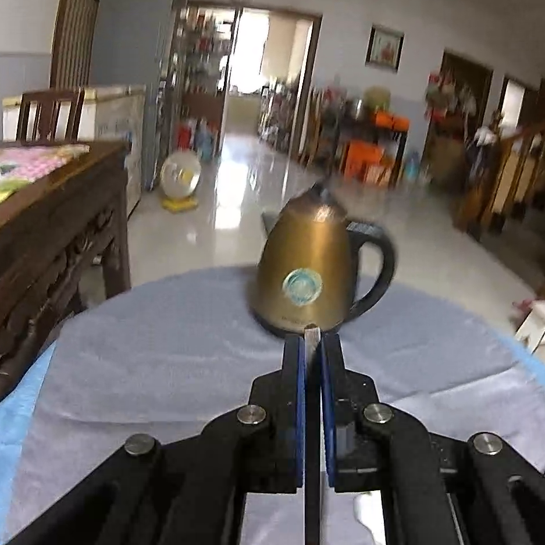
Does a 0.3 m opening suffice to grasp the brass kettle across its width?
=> Yes.
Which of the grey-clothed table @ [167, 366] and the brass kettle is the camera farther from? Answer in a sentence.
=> When the grey-clothed table and the brass kettle are compared by camera distance, the farther is the brass kettle.
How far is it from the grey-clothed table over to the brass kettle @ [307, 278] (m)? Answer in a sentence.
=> The direct distance between the grey-clothed table and the brass kettle works out to 0.230 m.
